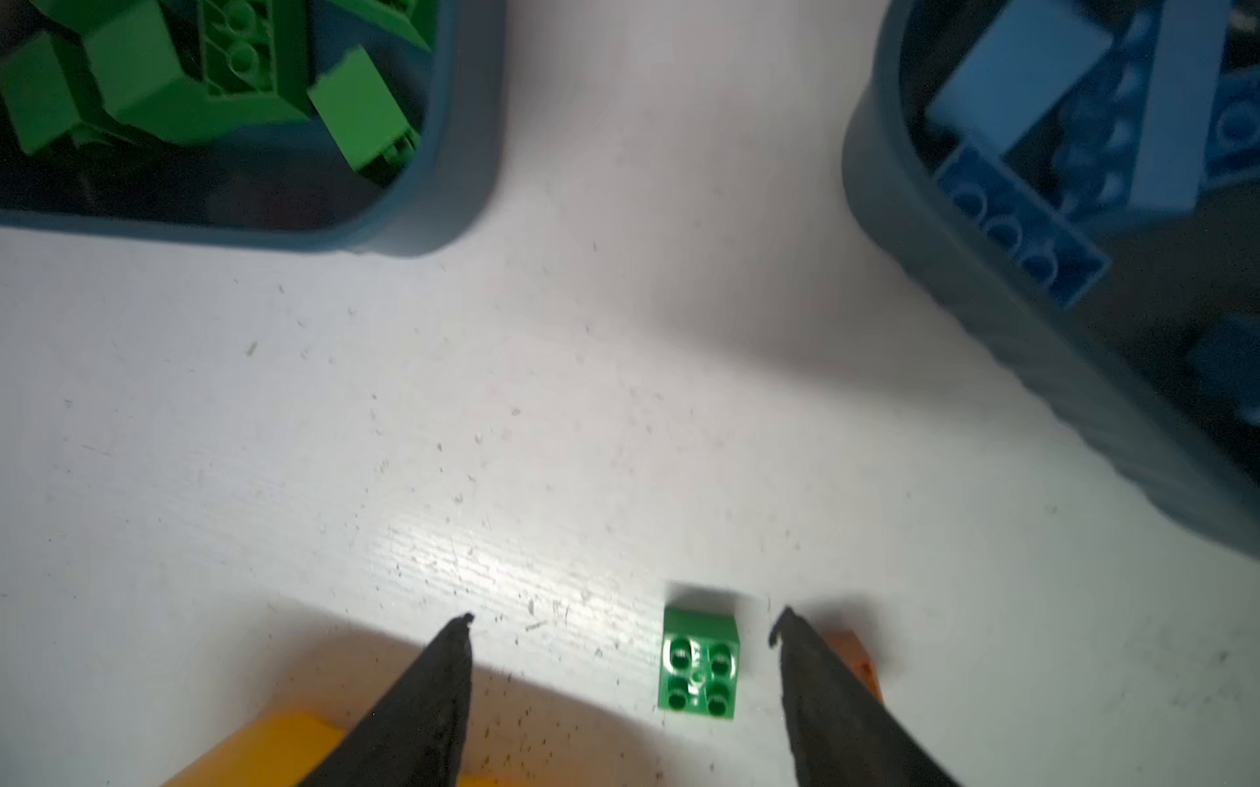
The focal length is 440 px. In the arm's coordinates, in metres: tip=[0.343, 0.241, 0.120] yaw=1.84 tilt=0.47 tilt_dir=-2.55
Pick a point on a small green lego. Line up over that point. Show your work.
Small green lego: at (702, 637)
Spot straight below the gripper: (660, 499)
Gap right in the image: about 0.018 m
Gap up in the image: about -0.048 m
Image right, in the arm's axes = (cos(yaw), sin(yaw)) = (cos(1.84), sin(1.84)) = (-0.266, 0.964)
Image up, in the arm's axes = (-sin(yaw), cos(yaw)) = (-0.964, -0.266)
Move = gap right * image right + gap up * image up = 0.018 * (-0.266, 0.964) + (-0.048) * (-0.964, -0.266) = (0.041, 0.030) m
Target = tip + move = (0.343, 0.241) + (0.041, 0.030) = (0.384, 0.271) m
Distance to move = sqrt(0.041^2 + 0.030^2) = 0.051 m
Lined up to begin with (within 0.02 m)? 0.051 >= 0.02, so no
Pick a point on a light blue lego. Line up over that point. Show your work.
Light blue lego: at (1039, 47)
Spot straight below the gripper: (660, 499)
Gap right in the image: about 0.124 m
Gap up in the image: about 0.150 m
Image right, in the arm's axes = (cos(yaw), sin(yaw)) = (cos(1.84), sin(1.84)) = (-0.266, 0.964)
Image up, in the arm's axes = (-sin(yaw), cos(yaw)) = (-0.964, -0.266)
Move = gap right * image right + gap up * image up = 0.124 * (-0.266, 0.964) + 0.150 * (-0.964, -0.266) = (-0.178, 0.080) m
Target = tip + move = (0.343, 0.241) + (-0.178, 0.080) = (0.165, 0.321) m
Distance to move = sqrt((-0.178)^2 + 0.080^2) = 0.195 m
Lined up to begin with (within 0.02 m)? 0.195 >= 0.02, so no
